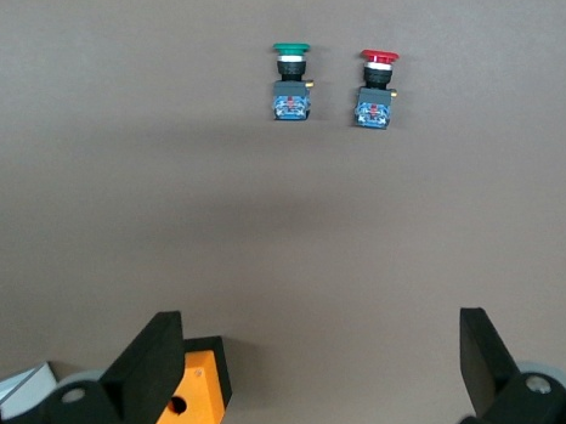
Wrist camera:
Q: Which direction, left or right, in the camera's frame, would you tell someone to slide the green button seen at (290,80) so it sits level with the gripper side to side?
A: Right.
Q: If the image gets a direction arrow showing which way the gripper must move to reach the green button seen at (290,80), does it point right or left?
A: Left.
